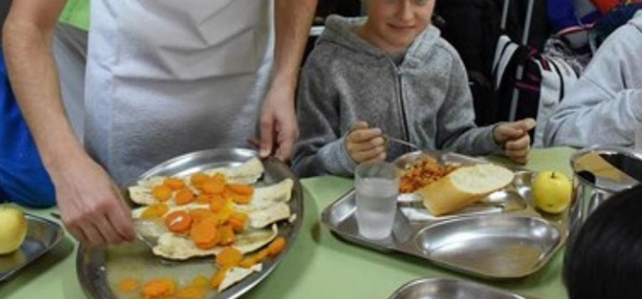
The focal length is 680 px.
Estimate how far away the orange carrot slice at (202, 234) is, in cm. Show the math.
Edges: (205, 219), (205, 249)
True span ≈ 4.5 cm
Span in pixels = 249 - 219 = 30 px
Distance from the camera = focal length · true span / span in pixels = 680 · 4.5 / 30 = 102.0 cm
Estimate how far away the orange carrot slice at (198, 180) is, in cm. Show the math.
Edges: (190, 178), (210, 178)
True span ≈ 3.5 cm
Span in pixels = 210 - 190 = 20 px
Distance from the camera = focal length · true span / span in pixels = 680 · 3.5 / 20 = 119.0 cm
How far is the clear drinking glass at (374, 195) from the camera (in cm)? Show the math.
Edges: (376, 161), (376, 239)
True span ≈ 12.7 cm
Span in pixels = 239 - 161 = 78 px
Distance from the camera = focal length · true span / span in pixels = 680 · 12.7 / 78 = 110.7 cm
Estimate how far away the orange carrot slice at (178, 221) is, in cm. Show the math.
Edges: (164, 221), (192, 221)
True span ≈ 4.5 cm
Span in pixels = 192 - 164 = 28 px
Distance from the camera = focal length · true span / span in pixels = 680 · 4.5 / 28 = 109.3 cm
